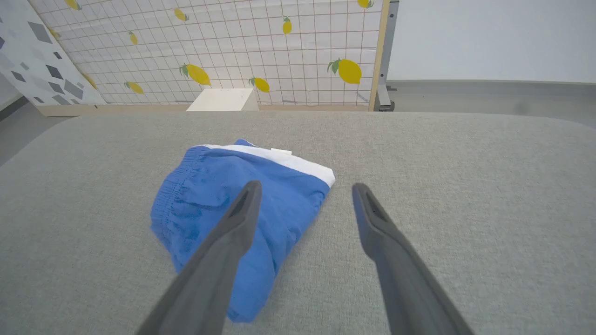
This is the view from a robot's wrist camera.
<question>Is the garment @ x=219, y=180 or is pixel x=395, y=237 the farther one from the camera?</question>
<answer>the garment @ x=219, y=180</answer>
<question>Looking at this photo, what's the depth of pixel x=274, y=193, in cm? Round it. Say it as you would aloud.</question>
<answer>twenty-one centimetres</answer>
<question>How far does the camera sit from pixel x=432, y=106, in cm? Round it. Say it as you would aloud.</question>
<answer>ninety-four centimetres</answer>
<question>Looking at this photo, what's the depth of pixel x=514, y=193, in cm? Round it. Say it as you would aloud.</question>
<answer>twenty-four centimetres</answer>
